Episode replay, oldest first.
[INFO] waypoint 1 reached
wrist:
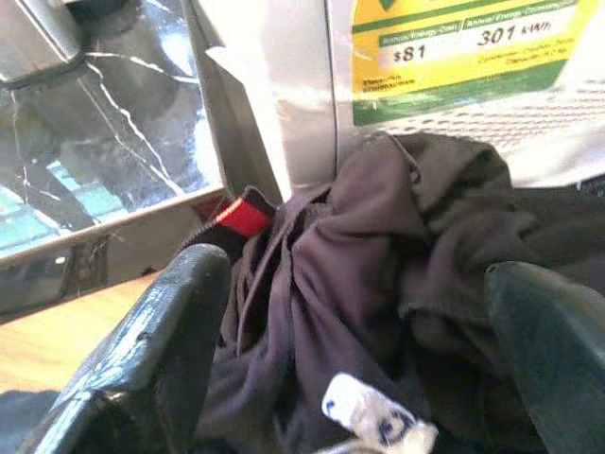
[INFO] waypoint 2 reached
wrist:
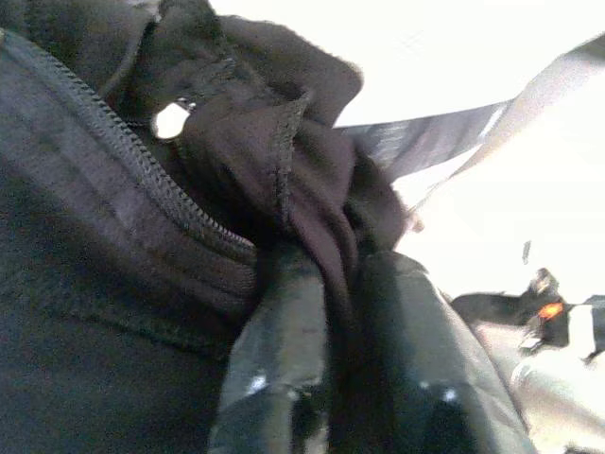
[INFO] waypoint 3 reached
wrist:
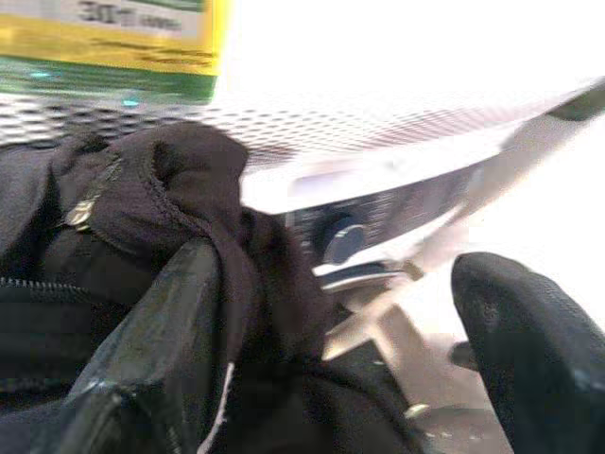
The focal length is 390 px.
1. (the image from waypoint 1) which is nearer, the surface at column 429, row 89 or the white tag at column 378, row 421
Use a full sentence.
Comparing how far the surface at column 429, row 89 and the white tag at column 378, row 421 are from the camera, the nearer is the white tag at column 378, row 421.
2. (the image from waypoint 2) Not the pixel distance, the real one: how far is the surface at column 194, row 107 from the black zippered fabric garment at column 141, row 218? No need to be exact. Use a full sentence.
The surface at column 194, row 107 and the black zippered fabric garment at column 141, row 218 are 3 cm apart.
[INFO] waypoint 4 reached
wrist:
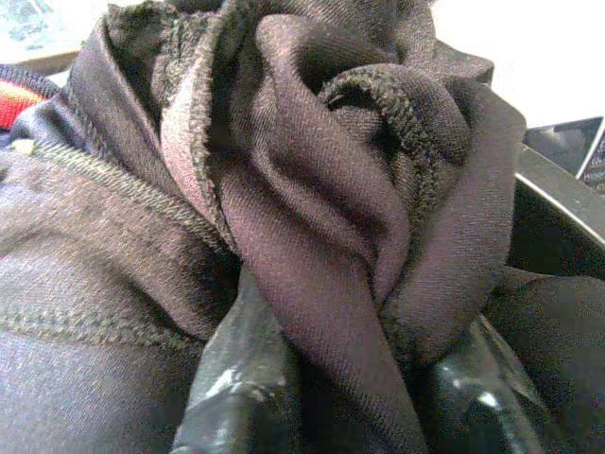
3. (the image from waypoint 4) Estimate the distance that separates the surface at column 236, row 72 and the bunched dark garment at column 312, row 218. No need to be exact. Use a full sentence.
Measured in 3D, the distance from the surface at column 236, row 72 to the bunched dark garment at column 312, row 218 is 3 cm.
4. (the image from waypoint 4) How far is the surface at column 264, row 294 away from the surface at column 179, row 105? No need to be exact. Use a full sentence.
The surface at column 264, row 294 and the surface at column 179, row 105 are 4 cm apart.
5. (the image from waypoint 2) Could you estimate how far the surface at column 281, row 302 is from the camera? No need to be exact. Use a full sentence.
Seen from the camera, the surface at column 281, row 302 lies at a depth of 7 cm.
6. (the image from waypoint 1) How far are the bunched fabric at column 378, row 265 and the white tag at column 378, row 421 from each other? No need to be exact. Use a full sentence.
Measured point to point, the bunched fabric at column 378, row 265 and the white tag at column 378, row 421 are 5 cm apart.
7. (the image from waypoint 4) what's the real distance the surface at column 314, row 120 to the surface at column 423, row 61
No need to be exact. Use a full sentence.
The distance of the surface at column 314, row 120 from the surface at column 423, row 61 is about 4 cm.
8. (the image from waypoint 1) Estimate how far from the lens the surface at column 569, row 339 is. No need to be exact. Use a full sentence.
In camera coordinates, the surface at column 569, row 339 has a depth of 7 cm.
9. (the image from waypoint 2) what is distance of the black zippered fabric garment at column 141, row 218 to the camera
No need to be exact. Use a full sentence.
The black zippered fabric garment at column 141, row 218 is at a depth of 7 cm.
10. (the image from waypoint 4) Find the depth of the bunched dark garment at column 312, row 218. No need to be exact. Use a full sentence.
From the lens, the bunched dark garment at column 312, row 218 is about 7 cm away.
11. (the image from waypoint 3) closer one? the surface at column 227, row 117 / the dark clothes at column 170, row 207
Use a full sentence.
Of the two, the surface at column 227, row 117 and the dark clothes at column 170, row 207, the one nearest the camera is the dark clothes at column 170, row 207.
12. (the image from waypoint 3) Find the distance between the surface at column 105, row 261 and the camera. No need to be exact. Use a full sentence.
The camera sees the surface at column 105, row 261 at a depth of 9 cm.
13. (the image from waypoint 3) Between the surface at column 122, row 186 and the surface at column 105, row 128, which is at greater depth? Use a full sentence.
Between the surface at column 122, row 186 and the surface at column 105, row 128, the one lying at greater depth is the surface at column 105, row 128.
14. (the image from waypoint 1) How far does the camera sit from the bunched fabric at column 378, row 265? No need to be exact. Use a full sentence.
The bunched fabric at column 378, row 265 appears at a camera distance of 14 cm.
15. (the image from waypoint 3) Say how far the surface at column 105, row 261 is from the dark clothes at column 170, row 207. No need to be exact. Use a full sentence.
The segment joining the surface at column 105, row 261 and the dark clothes at column 170, row 207 has a length of 2 cm.
